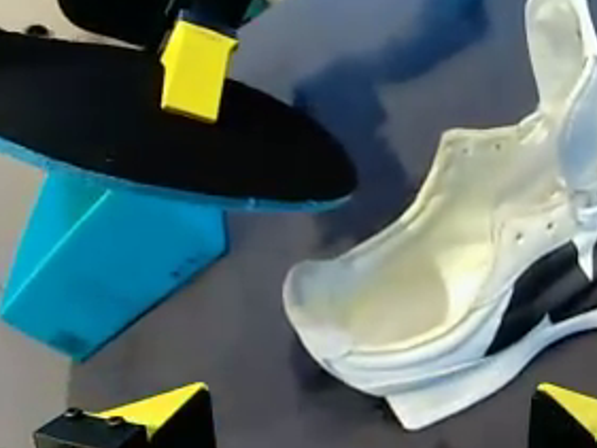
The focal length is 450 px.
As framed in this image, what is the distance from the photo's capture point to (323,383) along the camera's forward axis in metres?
0.31

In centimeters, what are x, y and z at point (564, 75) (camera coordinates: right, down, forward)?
(11.6, -6.7, 16.7)

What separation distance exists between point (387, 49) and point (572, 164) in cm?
42.0

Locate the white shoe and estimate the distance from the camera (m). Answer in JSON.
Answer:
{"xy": [538, 247], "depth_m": 0.170}

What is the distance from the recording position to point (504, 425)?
21.8 centimetres

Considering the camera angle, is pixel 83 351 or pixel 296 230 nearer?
pixel 296 230

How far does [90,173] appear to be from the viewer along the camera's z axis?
0.374 feet

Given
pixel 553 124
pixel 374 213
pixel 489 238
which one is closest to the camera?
pixel 553 124

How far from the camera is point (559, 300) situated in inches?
7.26

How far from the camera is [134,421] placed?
7.9cm

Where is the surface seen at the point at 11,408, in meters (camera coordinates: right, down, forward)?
(-1.090, 0.660, 1.313)

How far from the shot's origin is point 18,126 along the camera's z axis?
4.34 inches

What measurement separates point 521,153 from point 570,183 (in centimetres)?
4.4

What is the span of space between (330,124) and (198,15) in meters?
0.33

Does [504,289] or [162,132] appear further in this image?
[504,289]

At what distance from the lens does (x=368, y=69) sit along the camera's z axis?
0.52m

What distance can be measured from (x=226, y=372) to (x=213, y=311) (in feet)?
0.24

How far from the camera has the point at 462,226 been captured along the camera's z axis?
0.23 m
